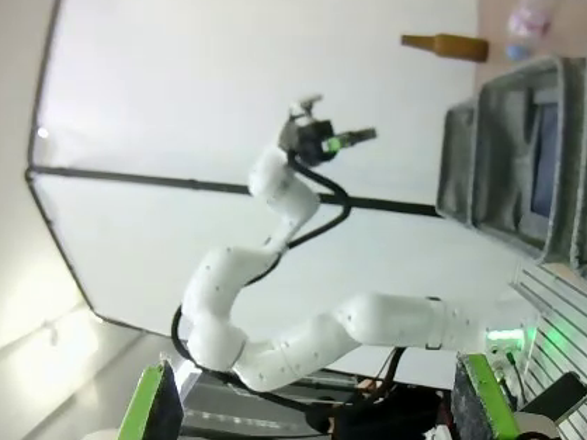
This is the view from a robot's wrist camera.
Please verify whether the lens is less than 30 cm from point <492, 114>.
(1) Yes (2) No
(2) No
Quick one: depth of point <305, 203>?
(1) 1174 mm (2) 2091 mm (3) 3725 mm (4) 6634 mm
(1) 1174 mm
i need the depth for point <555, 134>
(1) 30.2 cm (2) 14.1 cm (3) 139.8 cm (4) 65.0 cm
(4) 65.0 cm
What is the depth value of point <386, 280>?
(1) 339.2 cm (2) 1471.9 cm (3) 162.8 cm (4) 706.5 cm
(3) 162.8 cm
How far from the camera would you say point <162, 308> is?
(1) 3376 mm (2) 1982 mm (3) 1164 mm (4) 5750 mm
(2) 1982 mm
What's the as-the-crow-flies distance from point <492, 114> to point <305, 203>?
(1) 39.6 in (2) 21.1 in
(2) 21.1 in
